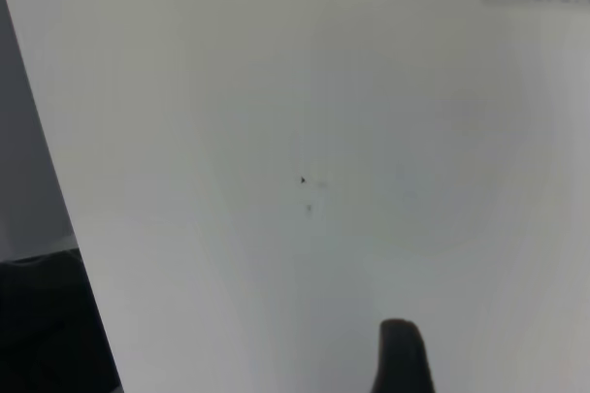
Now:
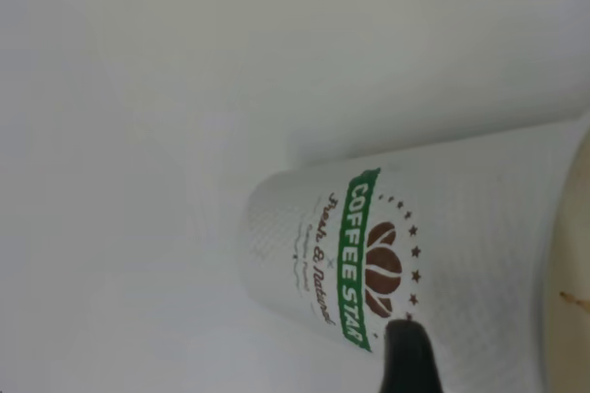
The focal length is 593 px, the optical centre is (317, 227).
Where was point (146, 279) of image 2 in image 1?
[285, 46]
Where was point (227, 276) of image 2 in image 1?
[379, 28]
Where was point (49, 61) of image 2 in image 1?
out of view
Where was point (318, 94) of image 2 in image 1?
out of view
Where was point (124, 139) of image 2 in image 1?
out of view
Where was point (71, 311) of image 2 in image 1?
[184, 91]
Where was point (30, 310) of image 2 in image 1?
[126, 99]
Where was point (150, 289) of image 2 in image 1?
[289, 54]
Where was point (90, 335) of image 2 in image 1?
[205, 112]
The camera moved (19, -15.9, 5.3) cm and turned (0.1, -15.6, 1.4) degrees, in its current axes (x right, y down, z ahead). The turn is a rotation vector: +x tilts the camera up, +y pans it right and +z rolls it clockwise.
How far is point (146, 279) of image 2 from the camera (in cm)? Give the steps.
Match in image 1: (285, 46)
Lens distortion: small
Without the rotation = (285, 46) rotated by (-0.1, 15.6, -1.4) degrees = (444, 42)
Parallax in x = 444 - 146 = 298 px
Pixels from centre = 444 - 317 = 127 px
Depth = (focal length * move right - pixels from centre * move ahead) / parallax = (593 * 19 - 127 * 5.3) / 298 = (11267 - 673.1) / 298 = 10593.9 / 298 = 35.5 cm
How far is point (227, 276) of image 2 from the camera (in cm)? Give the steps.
Match in image 1: (379, 28)
Lens distortion: small
Without the rotation = (379, 28) rotated by (-0.1, 15.6, -1.4) degrees = (546, 12)
Parallax in x = 546 - 227 = 319 px
Pixels from centre = 546 - 317 = 229 px
Depth = (focal length * move right - pixels from centre * move ahead) / parallax = (593 * 19 - 229 * 5.3) / 319 = (11267 - 1213.7) / 319 = 10053.3 / 319 = 31.5 cm
